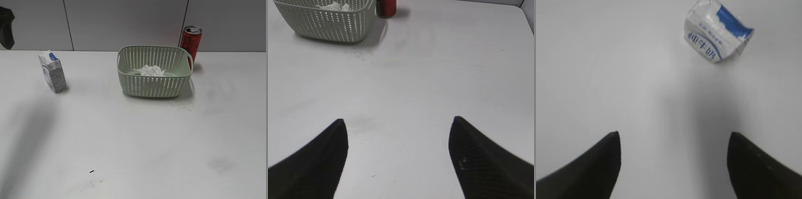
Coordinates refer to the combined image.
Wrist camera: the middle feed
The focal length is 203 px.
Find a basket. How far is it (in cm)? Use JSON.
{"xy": [326, 19], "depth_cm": 40.6}
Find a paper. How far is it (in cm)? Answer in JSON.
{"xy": [332, 6], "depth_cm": 52.0}
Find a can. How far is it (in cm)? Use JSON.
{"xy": [386, 8], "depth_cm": 49.2}
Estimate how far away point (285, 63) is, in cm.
43.0
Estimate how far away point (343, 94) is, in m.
0.381
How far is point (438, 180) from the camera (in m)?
0.291
